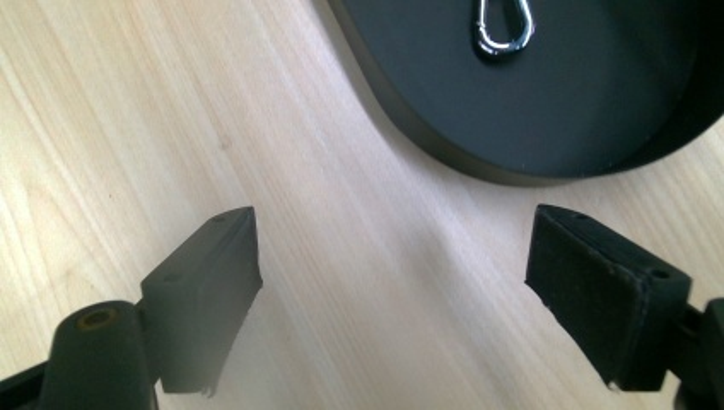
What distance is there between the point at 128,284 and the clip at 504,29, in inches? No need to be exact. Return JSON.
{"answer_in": 8}

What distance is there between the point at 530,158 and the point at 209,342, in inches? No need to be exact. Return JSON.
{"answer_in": 6}

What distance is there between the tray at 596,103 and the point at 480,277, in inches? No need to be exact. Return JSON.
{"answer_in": 4}

